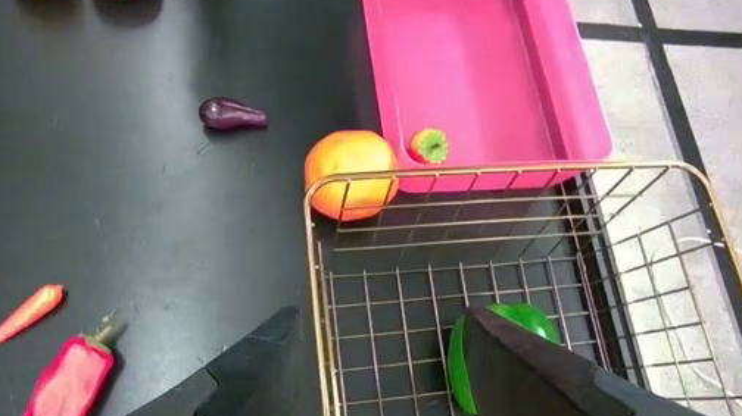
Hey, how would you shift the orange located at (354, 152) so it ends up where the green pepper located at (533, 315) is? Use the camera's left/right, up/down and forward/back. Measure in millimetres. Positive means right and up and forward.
(130, -120, -12)
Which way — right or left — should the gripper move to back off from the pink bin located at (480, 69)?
left
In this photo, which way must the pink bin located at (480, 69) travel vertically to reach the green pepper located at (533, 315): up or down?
down
